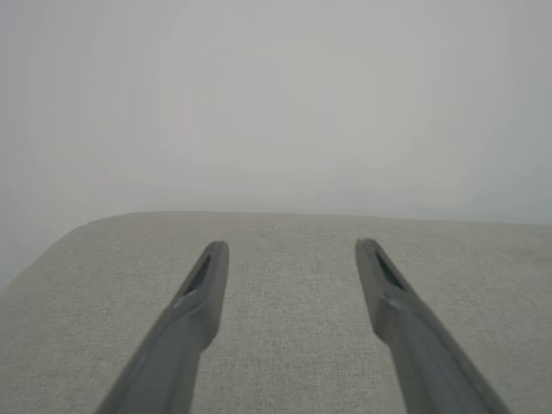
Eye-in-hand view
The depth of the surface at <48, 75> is 19.0 in.
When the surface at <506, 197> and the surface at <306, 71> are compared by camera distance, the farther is the surface at <506, 197>.
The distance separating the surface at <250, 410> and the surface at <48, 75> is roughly 21.1 in.
